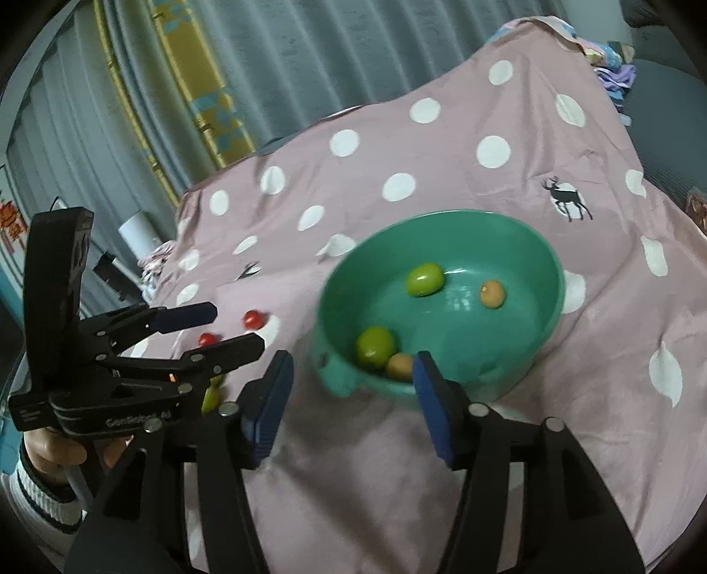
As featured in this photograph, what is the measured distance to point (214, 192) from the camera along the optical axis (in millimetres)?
671

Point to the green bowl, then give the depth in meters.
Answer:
(522, 247), 0.216 meters

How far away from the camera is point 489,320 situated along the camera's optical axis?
0.239 m

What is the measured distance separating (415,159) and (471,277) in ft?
1.095

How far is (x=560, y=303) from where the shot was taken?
0.136 meters

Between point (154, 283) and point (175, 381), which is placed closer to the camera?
point (175, 381)

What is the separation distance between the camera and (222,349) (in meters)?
0.135

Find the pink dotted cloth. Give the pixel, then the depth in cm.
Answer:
(442, 146), 46.5 cm

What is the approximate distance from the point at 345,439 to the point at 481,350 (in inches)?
5.60

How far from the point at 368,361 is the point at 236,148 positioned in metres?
1.096

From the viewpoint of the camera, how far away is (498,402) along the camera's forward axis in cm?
17.6

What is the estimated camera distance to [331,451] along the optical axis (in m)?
0.189

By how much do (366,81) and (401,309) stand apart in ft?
3.126

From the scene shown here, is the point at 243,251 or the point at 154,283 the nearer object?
the point at 243,251

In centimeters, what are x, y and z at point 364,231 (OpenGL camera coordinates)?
(1.6, 9.7, -45.5)

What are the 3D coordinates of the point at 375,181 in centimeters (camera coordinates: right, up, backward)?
(4.3, 22.3, -53.5)

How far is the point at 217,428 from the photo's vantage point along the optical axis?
0.208 feet

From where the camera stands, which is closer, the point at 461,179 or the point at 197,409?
the point at 197,409

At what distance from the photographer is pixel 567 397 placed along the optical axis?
151 mm
